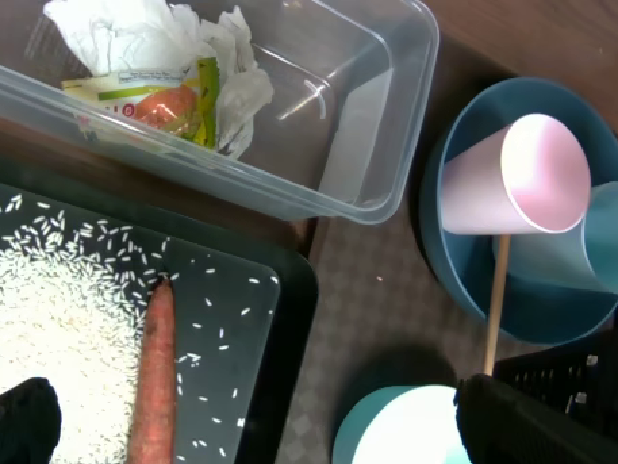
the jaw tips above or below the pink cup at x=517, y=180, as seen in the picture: Below.
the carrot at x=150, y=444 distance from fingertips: 18.5 centimetres.
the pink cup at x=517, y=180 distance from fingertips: 26.5 centimetres.
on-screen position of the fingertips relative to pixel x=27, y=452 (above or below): Above.
